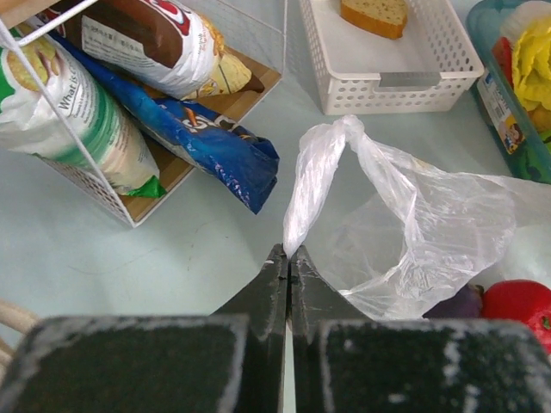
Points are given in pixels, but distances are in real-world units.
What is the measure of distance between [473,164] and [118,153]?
1.444 feet

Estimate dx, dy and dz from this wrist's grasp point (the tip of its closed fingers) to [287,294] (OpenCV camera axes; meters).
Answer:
(-0.003, 0.005, -0.045)

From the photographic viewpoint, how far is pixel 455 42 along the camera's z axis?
50.3 centimetres

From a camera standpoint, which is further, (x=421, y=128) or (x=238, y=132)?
(x=421, y=128)

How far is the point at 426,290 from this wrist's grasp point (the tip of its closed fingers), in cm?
8.5

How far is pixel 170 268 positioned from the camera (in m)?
0.408

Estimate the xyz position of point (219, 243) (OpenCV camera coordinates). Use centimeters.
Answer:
(-6.3, 4.2, 42.4)

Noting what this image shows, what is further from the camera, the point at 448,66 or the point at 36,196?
the point at 448,66

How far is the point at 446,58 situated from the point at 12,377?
61.1cm

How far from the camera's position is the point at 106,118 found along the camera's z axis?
1.135 feet

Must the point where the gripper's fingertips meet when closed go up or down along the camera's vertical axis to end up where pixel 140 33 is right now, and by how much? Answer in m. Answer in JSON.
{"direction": "up", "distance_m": 0.157}

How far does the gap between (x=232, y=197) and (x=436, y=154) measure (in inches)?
11.10

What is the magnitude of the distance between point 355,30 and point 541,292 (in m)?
0.477

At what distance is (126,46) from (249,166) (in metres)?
0.147

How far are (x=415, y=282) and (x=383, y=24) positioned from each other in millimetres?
531

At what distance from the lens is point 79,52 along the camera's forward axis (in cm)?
35.4

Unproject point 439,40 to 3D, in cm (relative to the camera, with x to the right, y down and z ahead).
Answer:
(24.7, -25.1, 54.3)

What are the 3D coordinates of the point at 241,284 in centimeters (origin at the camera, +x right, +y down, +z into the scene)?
(-3.6, 8.4, 40.3)

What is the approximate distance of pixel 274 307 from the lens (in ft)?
0.279

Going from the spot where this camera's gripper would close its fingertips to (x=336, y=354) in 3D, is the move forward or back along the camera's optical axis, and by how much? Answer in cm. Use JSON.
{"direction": "back", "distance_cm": 11.6}

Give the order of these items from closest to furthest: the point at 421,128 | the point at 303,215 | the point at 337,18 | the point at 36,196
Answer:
1. the point at 303,215
2. the point at 36,196
3. the point at 421,128
4. the point at 337,18

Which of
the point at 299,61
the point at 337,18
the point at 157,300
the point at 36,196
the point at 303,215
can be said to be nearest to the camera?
the point at 303,215

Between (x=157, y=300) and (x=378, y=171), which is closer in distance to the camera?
(x=378, y=171)

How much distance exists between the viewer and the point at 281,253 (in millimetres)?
134

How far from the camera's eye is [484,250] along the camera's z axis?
0.195 m

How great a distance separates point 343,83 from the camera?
452mm

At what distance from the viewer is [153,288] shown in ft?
1.303
